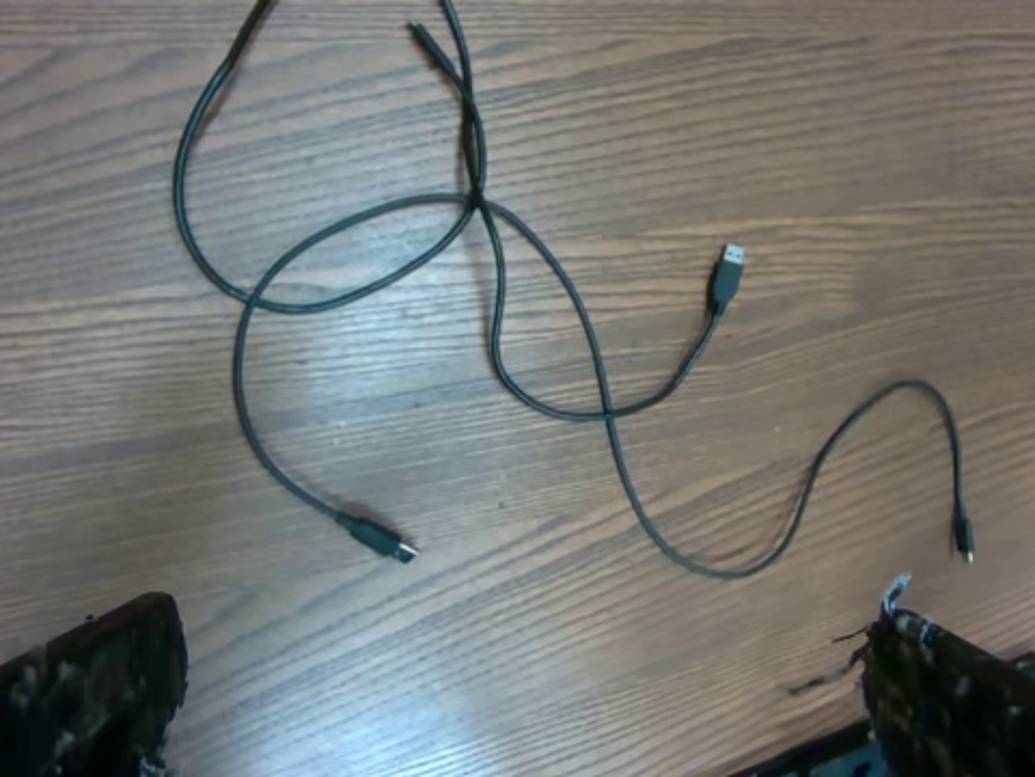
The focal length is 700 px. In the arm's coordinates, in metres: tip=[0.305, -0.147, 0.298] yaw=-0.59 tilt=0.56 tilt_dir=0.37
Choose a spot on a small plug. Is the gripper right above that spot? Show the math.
Small plug: pixel (371, 536)
Spot straight below the gripper: (344, 446)
Offset right in the picture ≈ 0.015 m
Offset up in the picture ≈ -0.049 m
Picture right, in the arm's axes = (cos(yaw), sin(yaw)) = (cos(-0.59), sin(-0.59)) = (0.831, -0.556)
Picture up, in the arm's axes = (-sin(yaw), cos(yaw)) = (0.556, 0.831)
Move = offset right * picture right + offset up * picture up = 0.015 * (0.831, -0.556) + (-0.049) * (0.556, 0.831) = (-0.015, -0.049) m
New position = tip + move = (0.305, -0.147) + (-0.015, -0.049) = (0.290, -0.196) m
Length of the move = sqrt((-0.015)^2 + (-0.049)^2) = 0.051 m
Lined up (within 0.02 m)? 0.051 >= 0.02, so no
